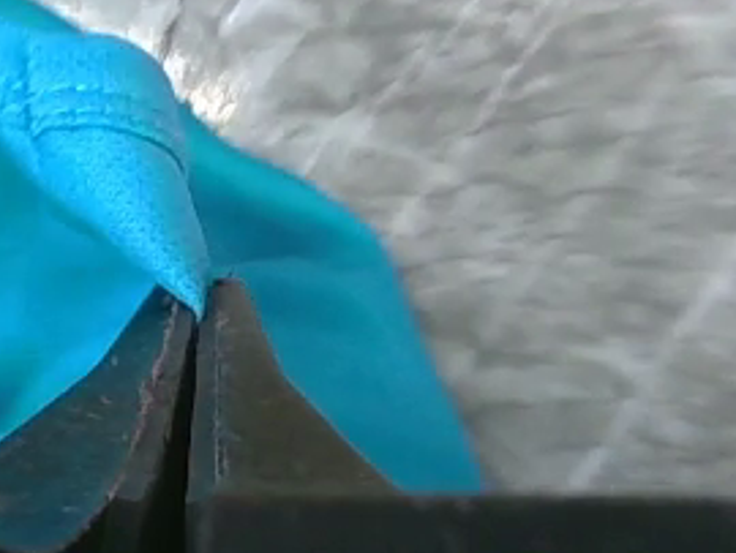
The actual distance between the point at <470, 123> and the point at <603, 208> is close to 0.041 m.
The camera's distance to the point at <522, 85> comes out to 0.285 m.
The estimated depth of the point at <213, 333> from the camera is 0.118 m.
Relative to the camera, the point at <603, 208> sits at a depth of 0.287 m.
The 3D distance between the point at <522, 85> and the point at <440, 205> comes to 0.038 m.
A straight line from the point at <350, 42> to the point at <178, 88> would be 0.048 m long.
